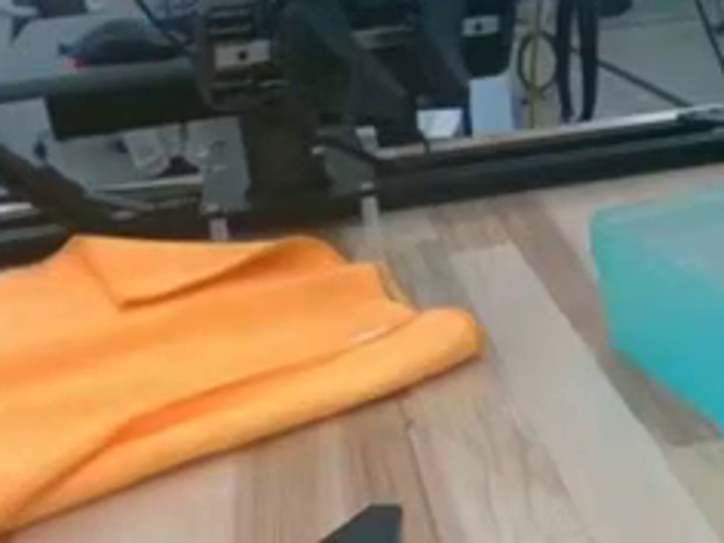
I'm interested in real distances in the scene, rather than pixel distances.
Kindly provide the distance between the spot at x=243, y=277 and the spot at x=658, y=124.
approx 40.4 cm

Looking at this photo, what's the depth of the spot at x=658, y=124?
Approximately 80.6 cm.

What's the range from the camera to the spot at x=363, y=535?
Its depth is about 9.2 cm.

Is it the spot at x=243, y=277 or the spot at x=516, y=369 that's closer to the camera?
The nearer one is the spot at x=516, y=369.

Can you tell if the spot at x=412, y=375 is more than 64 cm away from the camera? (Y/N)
N

